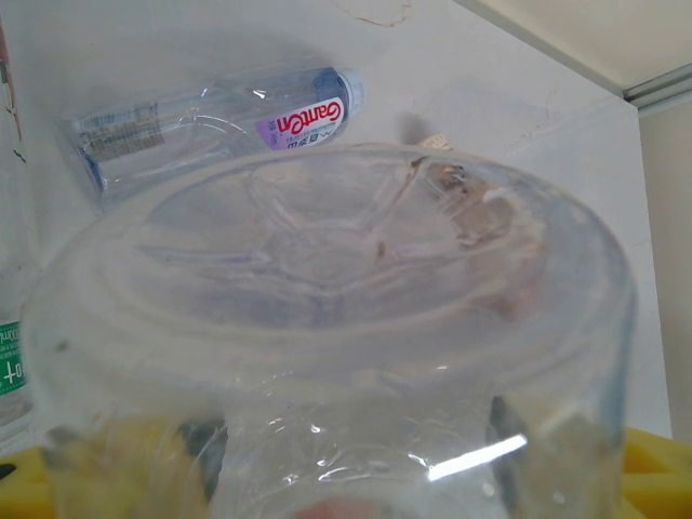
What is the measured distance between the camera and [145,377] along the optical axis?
235 mm

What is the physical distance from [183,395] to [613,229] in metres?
0.543

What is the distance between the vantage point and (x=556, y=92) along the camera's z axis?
50.5cm

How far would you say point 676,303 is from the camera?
0.608 m

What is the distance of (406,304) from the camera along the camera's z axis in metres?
0.342

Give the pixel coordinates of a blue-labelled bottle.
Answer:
[216, 119]

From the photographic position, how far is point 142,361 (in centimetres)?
23.5

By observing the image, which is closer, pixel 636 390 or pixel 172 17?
pixel 172 17

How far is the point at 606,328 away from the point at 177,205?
49.6 centimetres

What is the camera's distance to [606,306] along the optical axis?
511 mm

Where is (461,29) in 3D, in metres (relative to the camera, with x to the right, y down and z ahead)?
(0.113, -0.227, 0.418)

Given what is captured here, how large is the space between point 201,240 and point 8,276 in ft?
0.309

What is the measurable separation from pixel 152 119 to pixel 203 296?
0.356 feet

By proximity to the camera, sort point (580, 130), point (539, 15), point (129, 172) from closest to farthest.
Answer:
1. point (129, 172)
2. point (539, 15)
3. point (580, 130)

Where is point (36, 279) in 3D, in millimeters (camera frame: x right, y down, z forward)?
(-154, 10, 209)

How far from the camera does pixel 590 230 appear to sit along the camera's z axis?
1.682 feet

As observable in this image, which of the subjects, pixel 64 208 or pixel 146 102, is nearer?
pixel 64 208

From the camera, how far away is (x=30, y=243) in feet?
0.683
